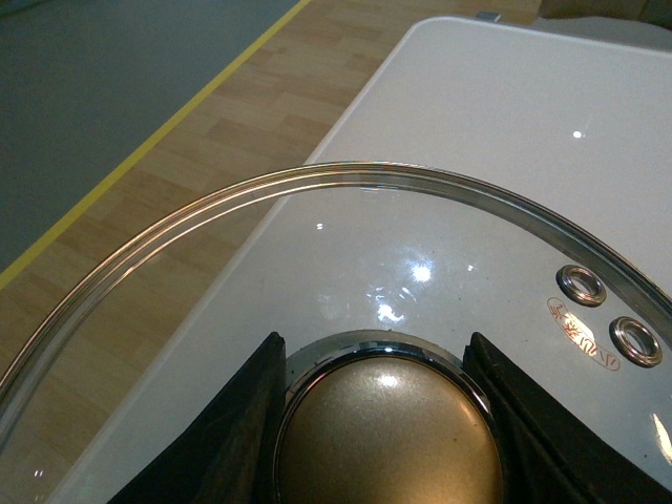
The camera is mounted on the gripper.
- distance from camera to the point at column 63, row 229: 1401mm.
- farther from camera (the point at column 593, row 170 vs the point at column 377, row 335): The point at column 593, row 170.
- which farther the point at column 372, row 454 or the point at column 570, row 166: The point at column 570, row 166.
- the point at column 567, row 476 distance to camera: 62mm.
